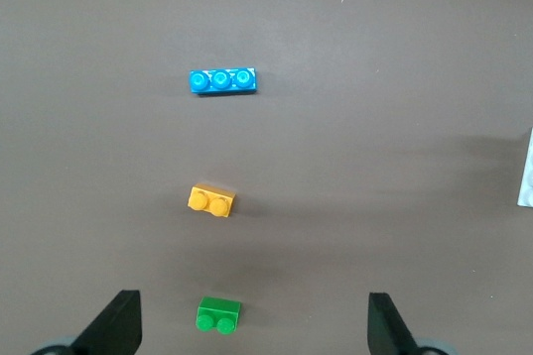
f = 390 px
Q: In the robot's view, is the green brick at (219,314) narrower than 4.7 centimeters?
A: No.
Q: the spot where the blue brick at (223,81) is: what camera-relative move (left/right, up/down, forward/back) gets the green brick at (219,314) there? Answer in centimeters. A rough figure will do.
A: 1 to the right, 35 up, 4 back
Q: Using the wrist camera's axes, express the position of the yellow block at (210,200) relative to the green brick at (219,314) as left/right, up/down and forward/back distances. Answer in centimeters. A rough figure will do.
A: 1 to the left, 18 up, 2 back
